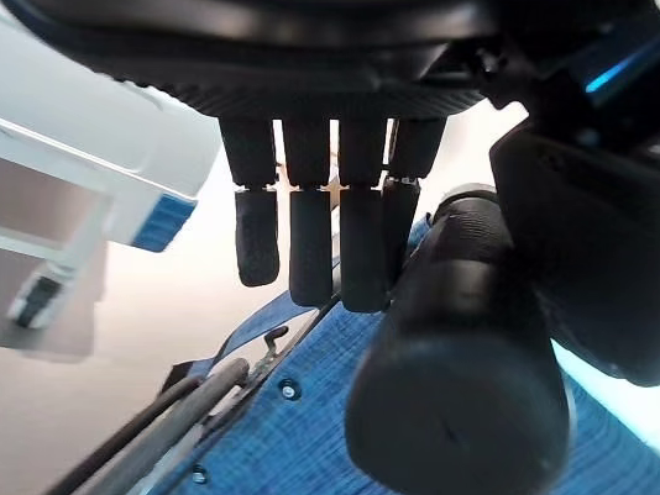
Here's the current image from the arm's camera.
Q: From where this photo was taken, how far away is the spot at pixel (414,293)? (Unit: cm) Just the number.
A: 7
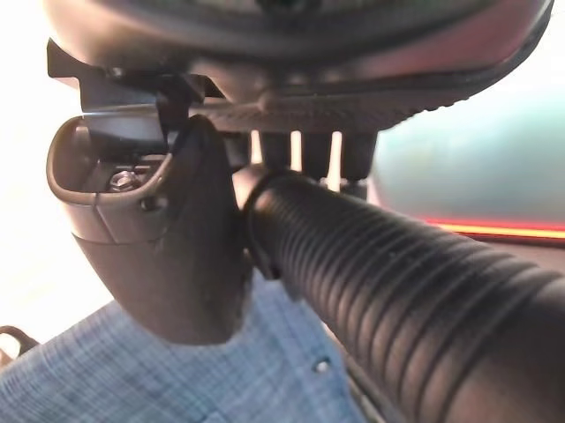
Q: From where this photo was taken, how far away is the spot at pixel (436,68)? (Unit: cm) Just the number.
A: 5
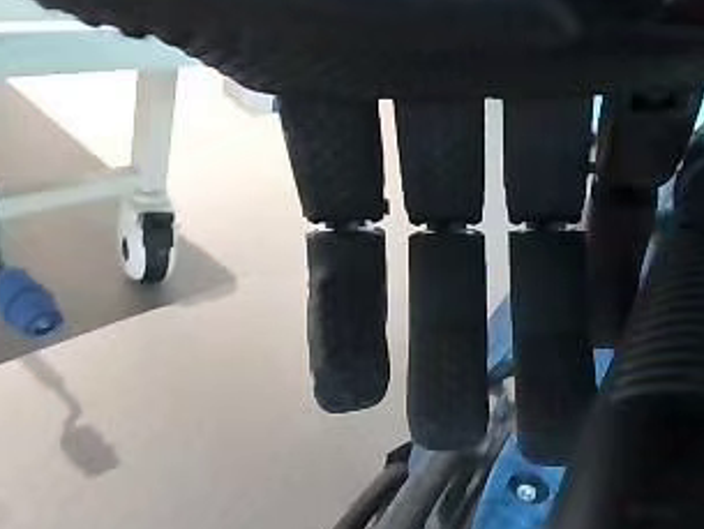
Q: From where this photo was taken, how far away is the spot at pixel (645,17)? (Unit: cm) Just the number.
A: 6
